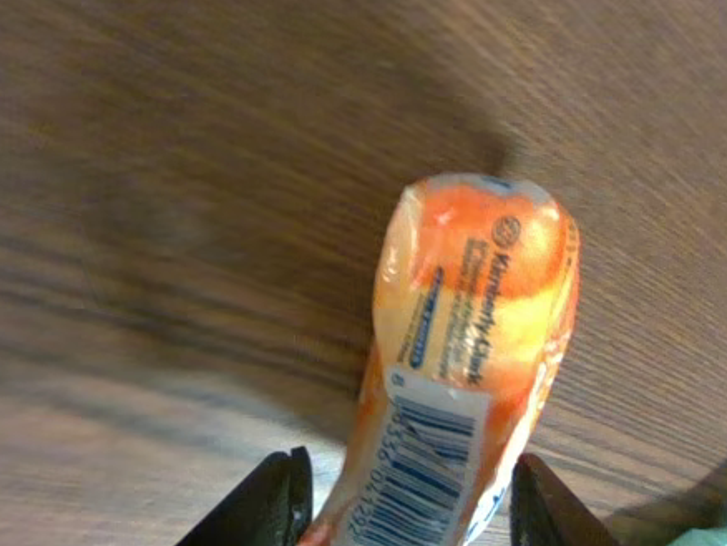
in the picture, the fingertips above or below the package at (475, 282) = below
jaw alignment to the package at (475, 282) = right: 13 millimetres; up: 36 millimetres
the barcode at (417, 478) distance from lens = 94 millimetres
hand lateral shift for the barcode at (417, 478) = right: 4 millimetres
